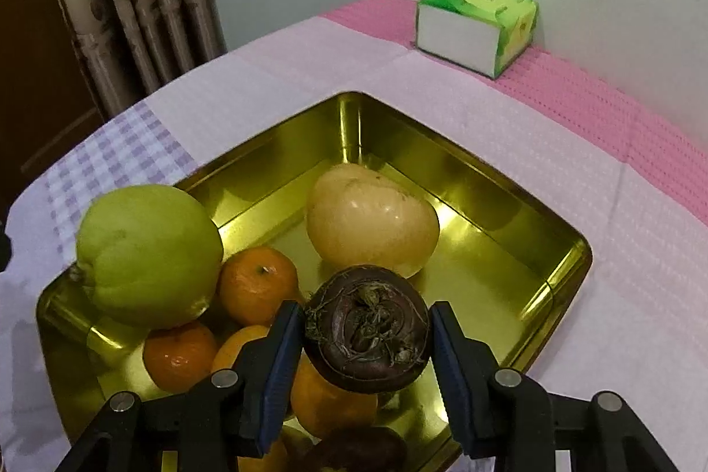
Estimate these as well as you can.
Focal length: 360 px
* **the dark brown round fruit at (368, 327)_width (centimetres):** 4
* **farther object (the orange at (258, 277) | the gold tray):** gold tray
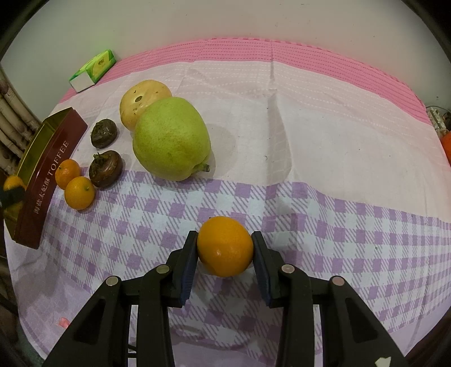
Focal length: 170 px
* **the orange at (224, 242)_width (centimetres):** 3
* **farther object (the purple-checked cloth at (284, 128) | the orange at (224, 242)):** purple-checked cloth
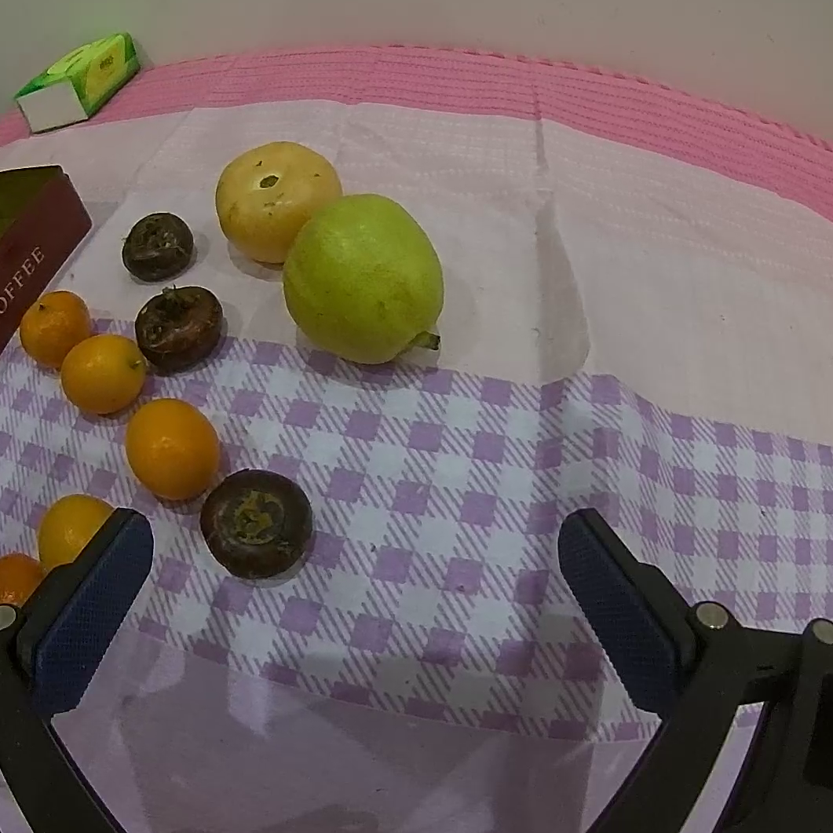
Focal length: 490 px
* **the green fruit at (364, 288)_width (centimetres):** 6
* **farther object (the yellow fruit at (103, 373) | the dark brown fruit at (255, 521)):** yellow fruit
